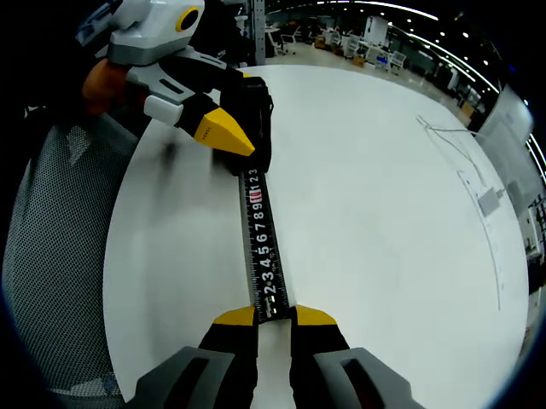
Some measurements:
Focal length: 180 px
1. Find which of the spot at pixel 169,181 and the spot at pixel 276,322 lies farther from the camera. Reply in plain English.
The spot at pixel 169,181 is further.
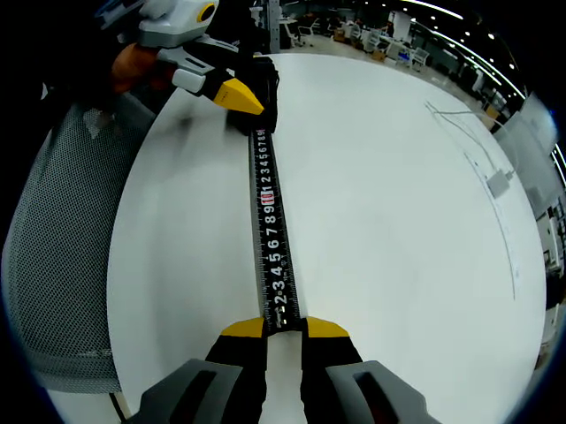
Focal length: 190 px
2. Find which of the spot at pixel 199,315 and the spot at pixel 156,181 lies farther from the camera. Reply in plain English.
The spot at pixel 156,181 is further.
